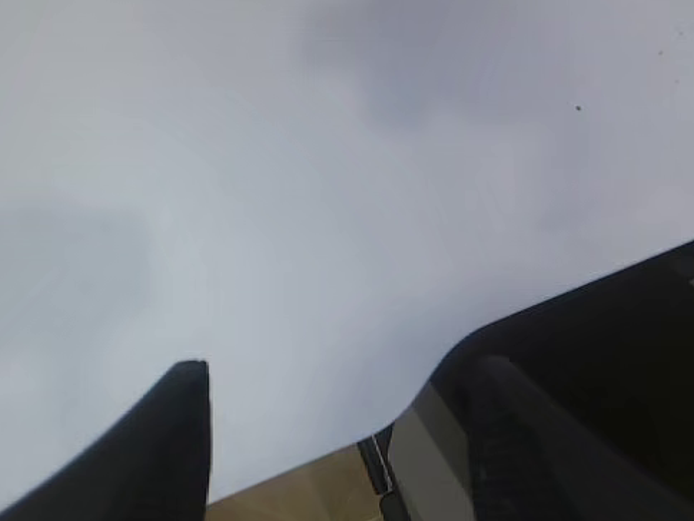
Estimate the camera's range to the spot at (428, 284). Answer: It's 29.5 centimetres away.
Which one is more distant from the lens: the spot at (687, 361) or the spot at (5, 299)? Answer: The spot at (687, 361), it's more distant.
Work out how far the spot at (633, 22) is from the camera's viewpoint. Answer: Roughly 29.1 centimetres from the viewpoint.
